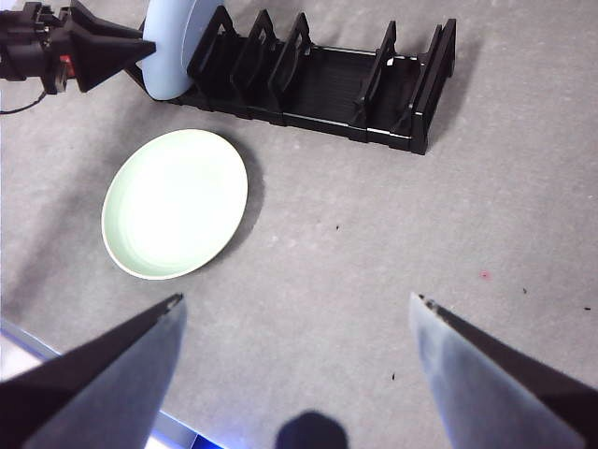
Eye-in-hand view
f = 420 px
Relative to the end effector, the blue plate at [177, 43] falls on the left.
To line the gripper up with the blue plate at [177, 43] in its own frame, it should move 14.3 cm to the left and 8.8 cm up.
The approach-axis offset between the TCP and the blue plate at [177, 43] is 39.7 cm.
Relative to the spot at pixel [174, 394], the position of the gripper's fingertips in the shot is higher.
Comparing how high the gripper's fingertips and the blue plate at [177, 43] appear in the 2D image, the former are lower.
